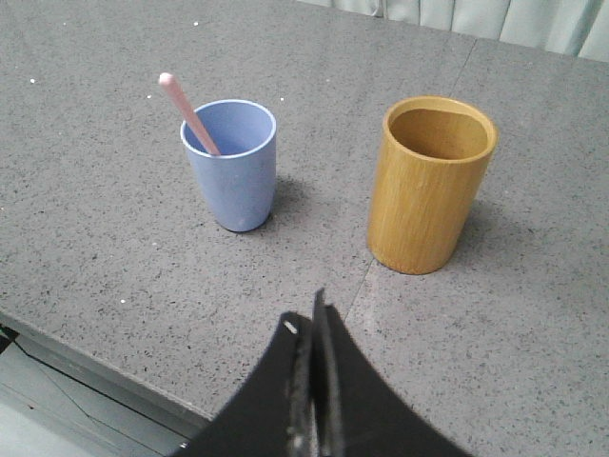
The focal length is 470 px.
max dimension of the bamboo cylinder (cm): 14.9
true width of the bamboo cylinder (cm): 7.8
